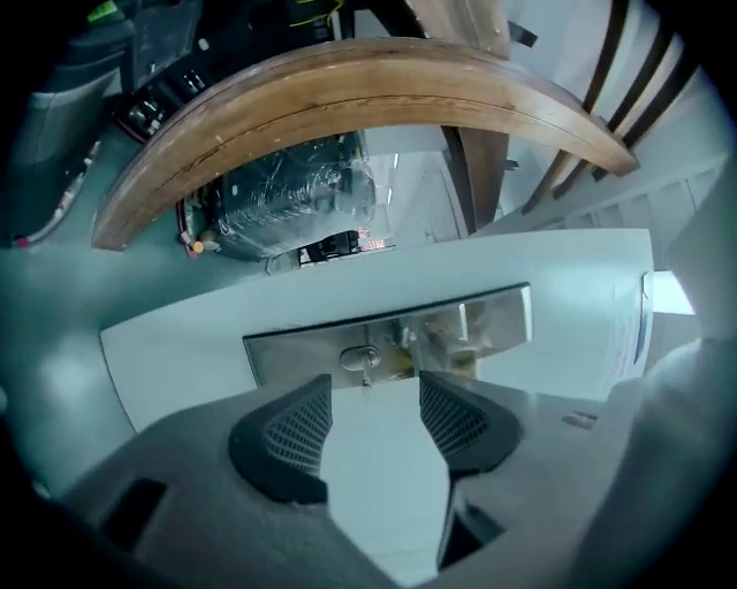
Depth order question: does the spot at (249, 269) come after the spot at (352, 406) going away from the camera? Return a boolean. -> true
Estimate how far from the lens the spot at (283, 347) is. Measure in centimetres. Use a full sentence. -> The camera sees the spot at (283, 347) at a depth of 15.8 centimetres.
How far is the spot at (249, 269) to the spot at (267, 144)? Measure in centimetres. Use a full sentence. -> The spot at (249, 269) and the spot at (267, 144) are 130.1 centimetres apart.
depth of the spot at (267, 144)
Measure in centimetres. Use a full sentence. -> The estimated depth of the spot at (267, 144) from the camera is 26.2 centimetres.
Quick check: how far is the spot at (283, 347) from the spot at (352, 406)? Measure in centimetres. Use a full sentence. -> A string stretched from the spot at (283, 347) to the spot at (352, 406) would measure 9.6 centimetres.
Kindly provide the distance between the spot at (493, 339) and the spot at (327, 245). Measure in centimetres. Use a full sentence. -> In the real scene, the spot at (493, 339) and the spot at (327, 245) are separated by 278.2 centimetres, point to point.
